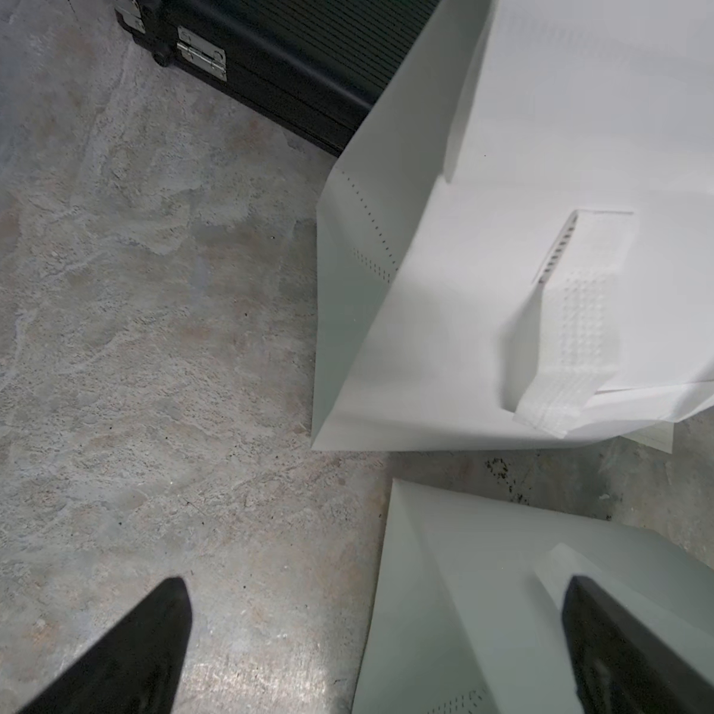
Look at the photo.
[INFO] Vertical direction from the gripper axis to the black case @ (305,58) in wrist view: up
[INFO] sideways offset of the black case @ (305,58) from fingertips (millimeters; use signs: + is right): -45
[INFO] forward fingertip travel left to the black case @ (305,58) (millimeters): 254
